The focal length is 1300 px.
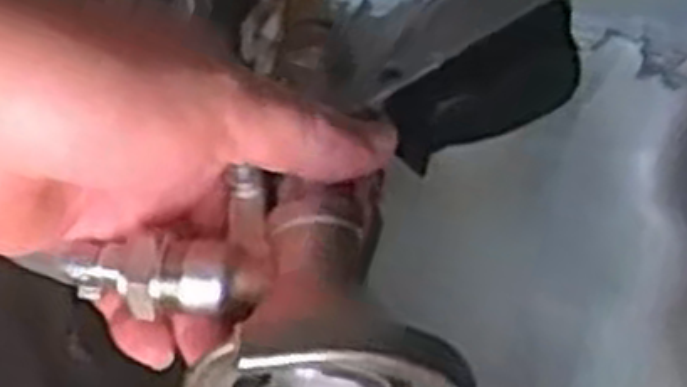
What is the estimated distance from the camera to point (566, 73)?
39.2 centimetres

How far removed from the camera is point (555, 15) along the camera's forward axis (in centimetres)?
39.3

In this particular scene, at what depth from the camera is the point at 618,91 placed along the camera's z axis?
1.148 m

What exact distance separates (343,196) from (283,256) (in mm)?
24

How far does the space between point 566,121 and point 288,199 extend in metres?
0.865

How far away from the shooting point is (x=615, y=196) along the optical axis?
111.3 cm

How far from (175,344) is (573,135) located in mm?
827

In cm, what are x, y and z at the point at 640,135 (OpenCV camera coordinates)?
(25.7, -5.0, 112.9)

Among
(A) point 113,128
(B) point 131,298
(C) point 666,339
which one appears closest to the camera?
(A) point 113,128

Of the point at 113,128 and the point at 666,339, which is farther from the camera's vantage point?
the point at 666,339

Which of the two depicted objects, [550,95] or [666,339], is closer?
[550,95]

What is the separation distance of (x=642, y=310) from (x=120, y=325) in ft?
2.205

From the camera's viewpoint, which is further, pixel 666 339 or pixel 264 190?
pixel 666 339

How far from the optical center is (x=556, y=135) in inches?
46.08

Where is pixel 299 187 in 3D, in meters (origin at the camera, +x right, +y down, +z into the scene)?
(-0.011, -0.001, 0.331)

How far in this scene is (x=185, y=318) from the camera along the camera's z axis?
14.75 inches

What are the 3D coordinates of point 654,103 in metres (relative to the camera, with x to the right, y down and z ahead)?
(0.268, -0.077, 1.127)

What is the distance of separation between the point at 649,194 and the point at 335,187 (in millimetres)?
808

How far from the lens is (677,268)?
39.64 inches

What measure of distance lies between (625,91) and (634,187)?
90 mm

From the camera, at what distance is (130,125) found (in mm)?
316

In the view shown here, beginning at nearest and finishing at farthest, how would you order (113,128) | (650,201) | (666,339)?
(113,128) < (666,339) < (650,201)

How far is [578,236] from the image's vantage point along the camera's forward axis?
1.086 m
